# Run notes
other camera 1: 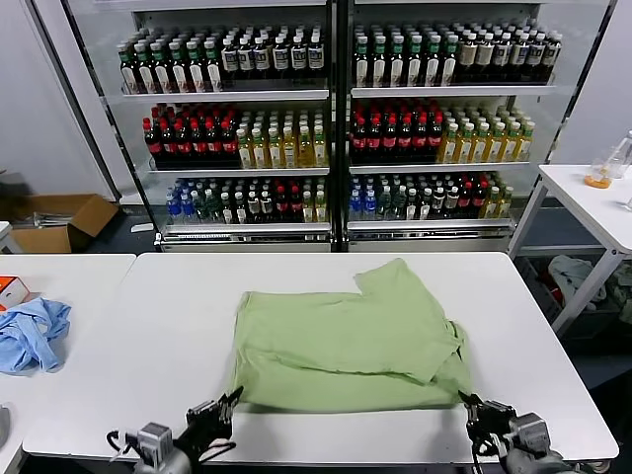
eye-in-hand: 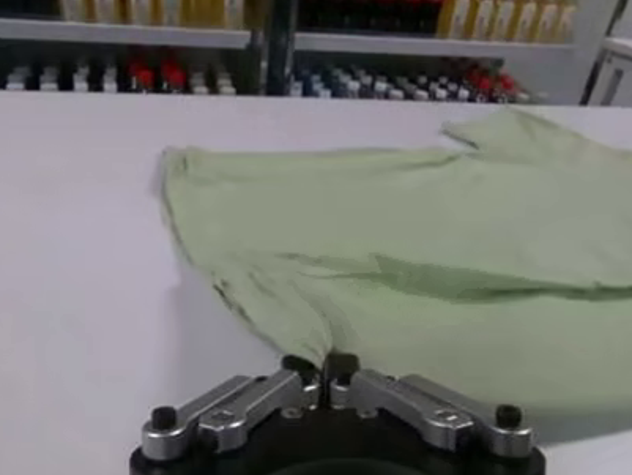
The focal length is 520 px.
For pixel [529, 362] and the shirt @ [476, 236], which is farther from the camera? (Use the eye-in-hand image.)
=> the shirt @ [476, 236]
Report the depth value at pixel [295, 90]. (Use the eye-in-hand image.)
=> 1.407 meters
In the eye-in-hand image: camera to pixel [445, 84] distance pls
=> 1.623 meters
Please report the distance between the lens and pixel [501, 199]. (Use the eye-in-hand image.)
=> 0.471 meters
